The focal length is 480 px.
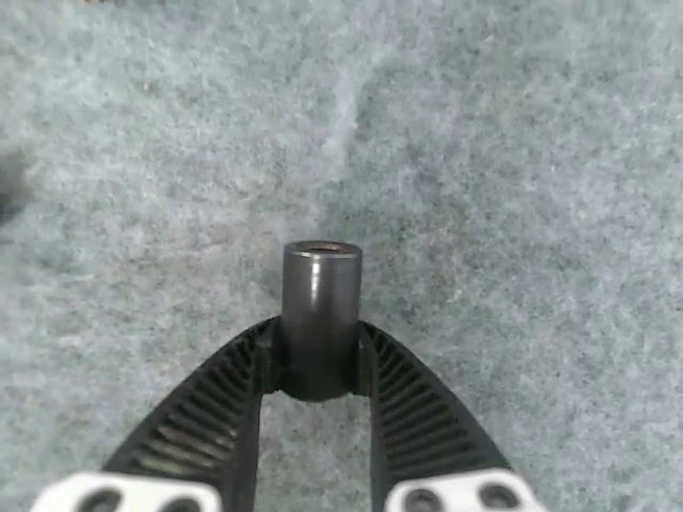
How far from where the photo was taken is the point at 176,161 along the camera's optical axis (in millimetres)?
128

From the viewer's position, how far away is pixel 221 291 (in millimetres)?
131

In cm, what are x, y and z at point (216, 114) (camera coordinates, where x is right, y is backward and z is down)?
(-3.2, -12.9, -3.7)

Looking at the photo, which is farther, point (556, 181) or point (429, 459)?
point (556, 181)

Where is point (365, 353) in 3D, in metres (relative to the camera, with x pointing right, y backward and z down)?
(0.007, -0.115, 0.024)

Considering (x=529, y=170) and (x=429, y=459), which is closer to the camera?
(x=429, y=459)

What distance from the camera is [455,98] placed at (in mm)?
136

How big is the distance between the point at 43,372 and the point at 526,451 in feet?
0.450

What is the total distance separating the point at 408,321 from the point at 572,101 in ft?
0.260

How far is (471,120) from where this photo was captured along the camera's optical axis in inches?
5.38

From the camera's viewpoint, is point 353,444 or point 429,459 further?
point 353,444

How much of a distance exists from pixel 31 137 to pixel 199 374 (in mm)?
77

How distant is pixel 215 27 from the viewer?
0.418 feet

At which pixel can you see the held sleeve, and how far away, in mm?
(321, 309), 114 mm

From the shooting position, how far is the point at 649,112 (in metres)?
0.144

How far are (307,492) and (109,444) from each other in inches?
2.18

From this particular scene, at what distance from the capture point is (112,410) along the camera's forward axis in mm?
129

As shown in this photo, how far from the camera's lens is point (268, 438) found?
13.4 cm
